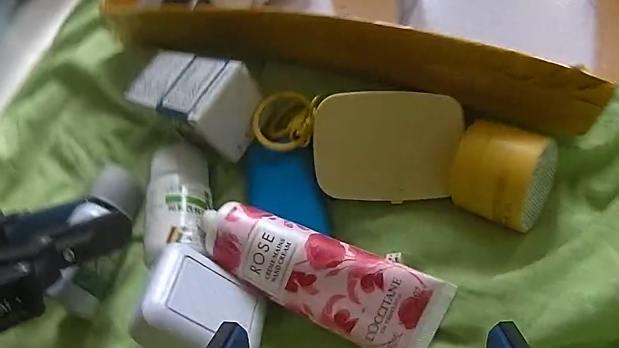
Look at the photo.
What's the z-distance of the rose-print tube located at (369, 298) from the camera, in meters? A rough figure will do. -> The depth is 0.14 meters.
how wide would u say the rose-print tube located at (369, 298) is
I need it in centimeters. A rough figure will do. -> 3 centimeters wide.
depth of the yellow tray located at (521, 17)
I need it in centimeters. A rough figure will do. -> Close to 19 centimeters.
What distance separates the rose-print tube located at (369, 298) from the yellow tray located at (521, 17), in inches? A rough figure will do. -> The distance is about 7 inches.
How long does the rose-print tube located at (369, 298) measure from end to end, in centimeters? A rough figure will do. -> 10 centimeters or so.
